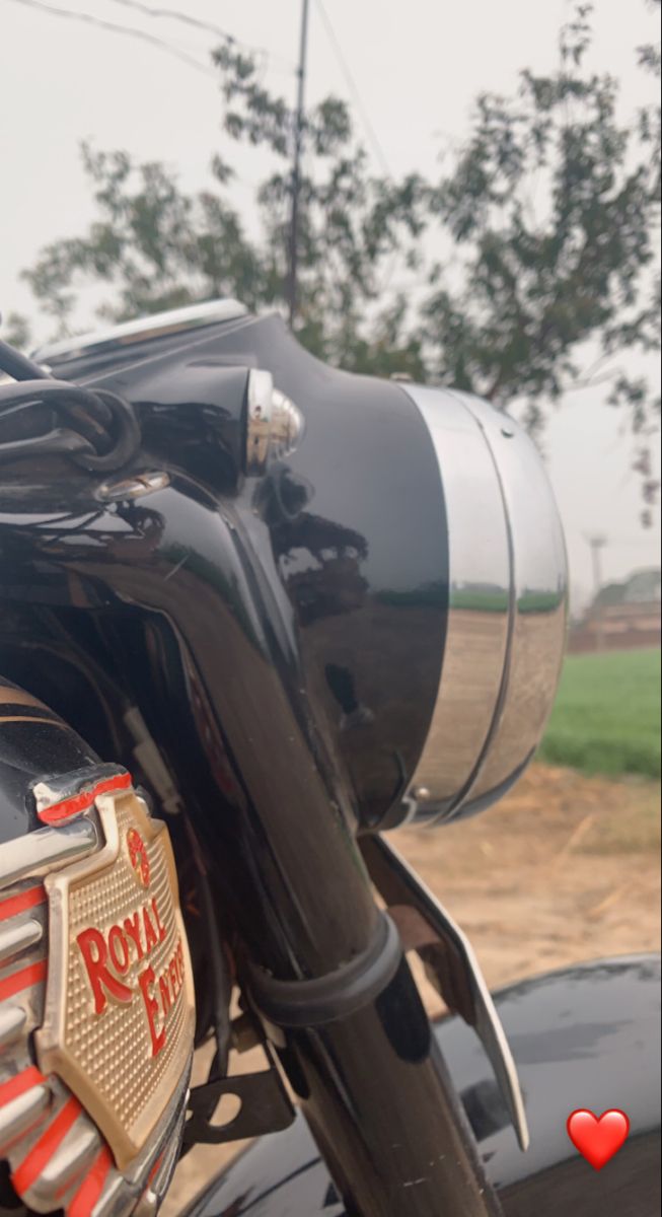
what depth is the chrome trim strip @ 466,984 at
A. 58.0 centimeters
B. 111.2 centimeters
A

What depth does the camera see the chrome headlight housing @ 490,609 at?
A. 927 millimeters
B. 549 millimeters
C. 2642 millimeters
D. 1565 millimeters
B

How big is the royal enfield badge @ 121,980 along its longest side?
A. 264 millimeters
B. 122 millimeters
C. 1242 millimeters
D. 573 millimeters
B

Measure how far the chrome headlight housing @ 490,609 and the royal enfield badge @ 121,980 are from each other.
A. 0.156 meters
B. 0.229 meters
B

